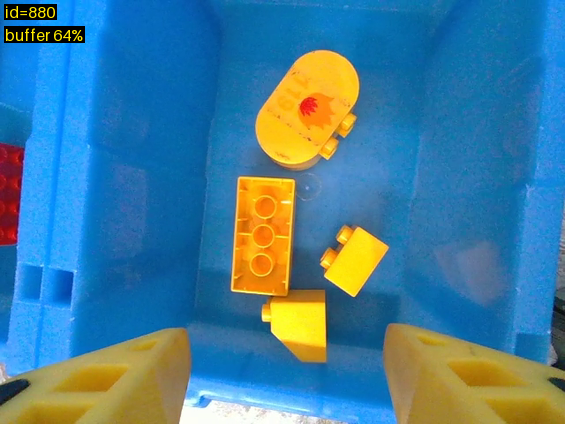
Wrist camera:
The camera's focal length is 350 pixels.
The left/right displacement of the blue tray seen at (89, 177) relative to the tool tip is 63 millimetres to the left.
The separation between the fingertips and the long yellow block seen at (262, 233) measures 101 millimetres.
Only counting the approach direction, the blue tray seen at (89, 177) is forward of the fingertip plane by 34 millimetres.
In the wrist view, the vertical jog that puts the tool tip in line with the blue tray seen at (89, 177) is 35 millimetres up.
